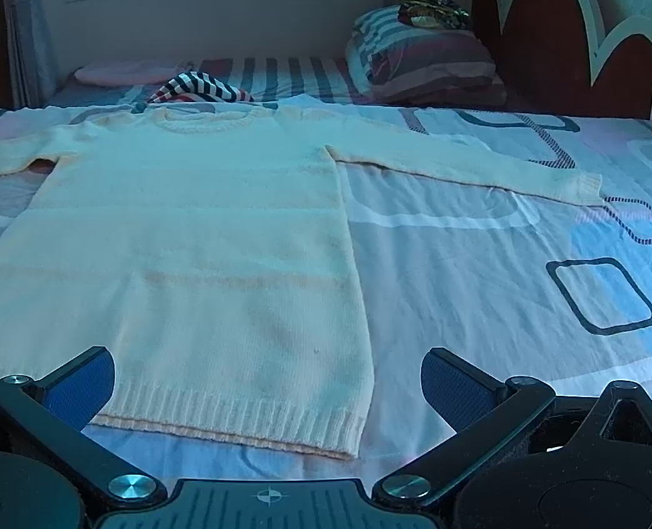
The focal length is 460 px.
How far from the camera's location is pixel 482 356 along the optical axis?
0.358 metres

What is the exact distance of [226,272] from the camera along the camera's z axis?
40.7cm

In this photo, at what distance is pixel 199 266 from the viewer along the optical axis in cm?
41.3

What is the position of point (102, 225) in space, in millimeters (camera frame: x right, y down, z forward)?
(-235, -40, 451)

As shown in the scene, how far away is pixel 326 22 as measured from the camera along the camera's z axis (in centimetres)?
200.9

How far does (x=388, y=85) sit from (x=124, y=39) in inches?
52.57

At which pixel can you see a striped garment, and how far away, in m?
(200, 88), 1.164 m

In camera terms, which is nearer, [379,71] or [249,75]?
[379,71]

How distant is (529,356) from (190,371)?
27.2cm

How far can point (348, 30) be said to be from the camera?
2.038 m

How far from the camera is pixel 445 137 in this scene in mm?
692

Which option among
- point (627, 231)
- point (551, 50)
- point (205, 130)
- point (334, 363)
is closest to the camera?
point (334, 363)

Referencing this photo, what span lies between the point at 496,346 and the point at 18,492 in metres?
0.371

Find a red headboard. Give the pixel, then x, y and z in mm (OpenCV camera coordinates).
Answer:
(575, 57), at (855, -661, 1274)

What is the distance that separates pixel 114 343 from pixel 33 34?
7.079ft

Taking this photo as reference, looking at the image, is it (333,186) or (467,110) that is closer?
(333,186)

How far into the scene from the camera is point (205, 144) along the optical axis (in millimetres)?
618

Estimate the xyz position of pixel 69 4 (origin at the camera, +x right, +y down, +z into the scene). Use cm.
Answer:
(-122.5, -127.6, 175.6)

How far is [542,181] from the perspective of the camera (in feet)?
1.946
